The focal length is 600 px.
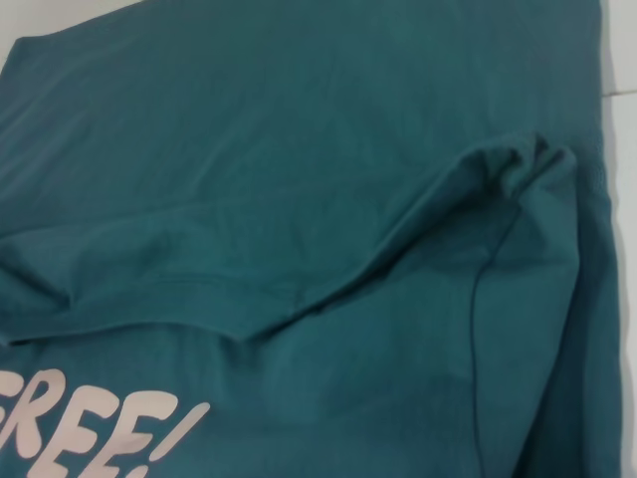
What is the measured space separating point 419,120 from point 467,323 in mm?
129

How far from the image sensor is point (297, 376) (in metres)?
0.275

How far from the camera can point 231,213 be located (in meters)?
0.355

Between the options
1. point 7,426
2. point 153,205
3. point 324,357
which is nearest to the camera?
point 324,357

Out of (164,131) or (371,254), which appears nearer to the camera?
(371,254)

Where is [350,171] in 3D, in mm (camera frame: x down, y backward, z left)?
(-38, -333, -15)

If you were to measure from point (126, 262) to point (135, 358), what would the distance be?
0.071 m

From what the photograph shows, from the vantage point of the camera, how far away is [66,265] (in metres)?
0.392

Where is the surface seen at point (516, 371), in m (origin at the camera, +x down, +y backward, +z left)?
(0.049, -0.230, -0.072)

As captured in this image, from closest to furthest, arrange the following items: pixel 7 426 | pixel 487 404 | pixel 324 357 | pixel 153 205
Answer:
pixel 487 404 < pixel 324 357 < pixel 7 426 < pixel 153 205

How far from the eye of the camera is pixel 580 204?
10.43 inches

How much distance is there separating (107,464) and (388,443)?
14.2cm

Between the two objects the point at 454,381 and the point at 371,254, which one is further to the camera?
the point at 371,254

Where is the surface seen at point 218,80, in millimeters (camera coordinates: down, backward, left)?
(-116, -437, 76)

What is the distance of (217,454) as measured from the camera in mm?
271

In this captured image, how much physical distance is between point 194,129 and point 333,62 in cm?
10.6

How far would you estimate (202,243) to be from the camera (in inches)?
13.83

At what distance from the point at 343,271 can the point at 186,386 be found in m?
0.096

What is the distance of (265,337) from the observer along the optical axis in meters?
0.295

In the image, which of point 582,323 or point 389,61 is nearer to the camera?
point 582,323

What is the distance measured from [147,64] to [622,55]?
35.1 centimetres

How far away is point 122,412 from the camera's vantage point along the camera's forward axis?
306mm

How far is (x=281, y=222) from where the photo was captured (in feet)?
1.095
